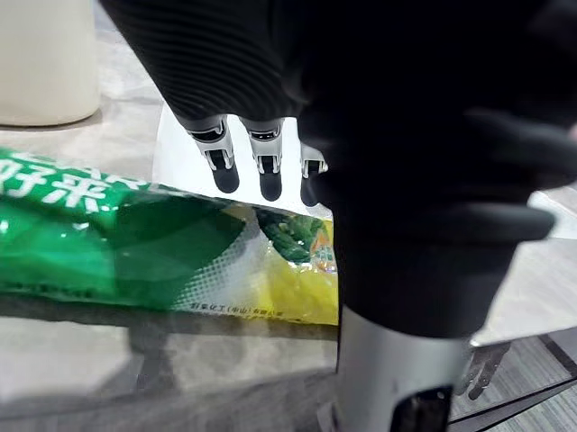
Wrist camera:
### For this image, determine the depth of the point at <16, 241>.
I'd say 8.6 cm.

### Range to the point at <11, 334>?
I'd say 8.4 cm.

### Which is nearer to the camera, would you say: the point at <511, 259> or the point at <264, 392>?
The point at <511, 259> is closer to the camera.

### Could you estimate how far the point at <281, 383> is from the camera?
It's 10.0 cm away.

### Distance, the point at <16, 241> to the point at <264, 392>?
About 9.5 cm, straight-line.

